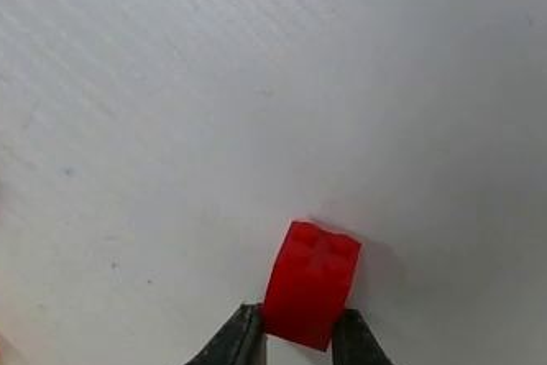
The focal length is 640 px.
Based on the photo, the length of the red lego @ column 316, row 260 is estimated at 1 inch.
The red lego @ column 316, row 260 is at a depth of 5 inches.
